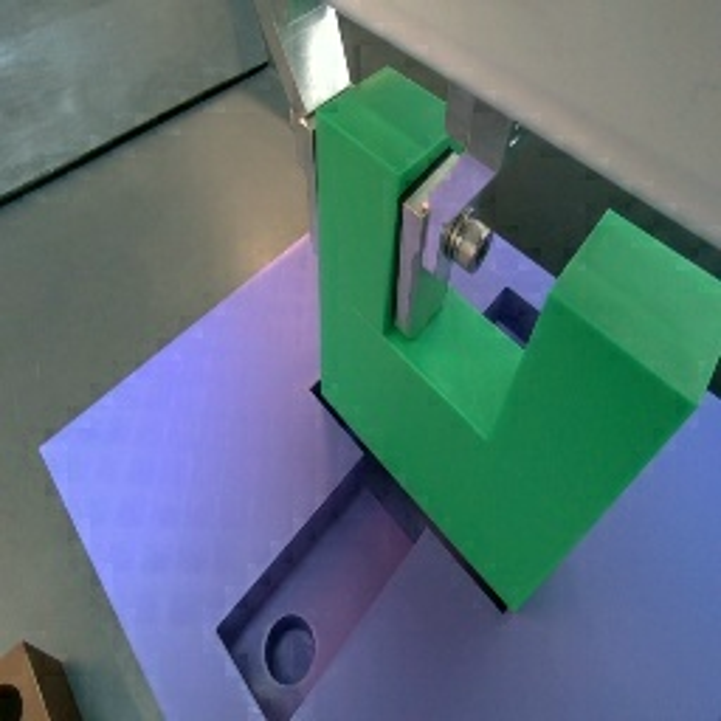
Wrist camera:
<question>Looking at this photo, what's the depth of the point at (88, 691)? Give it in cm. Number only.</question>
<answer>18.9</answer>
<question>What's the length of the vector from the point at (494, 361) to the point at (35, 223)? Give it in cm. Number only.</question>
<answer>35.7</answer>
<question>From the camera, how far is the point at (266, 609)? Give it in cm. Number only.</question>
<answer>17.5</answer>
<question>How far does the point at (294, 237) sit from the point at (367, 649)? Give it in cm. Number only.</question>
<answer>23.6</answer>
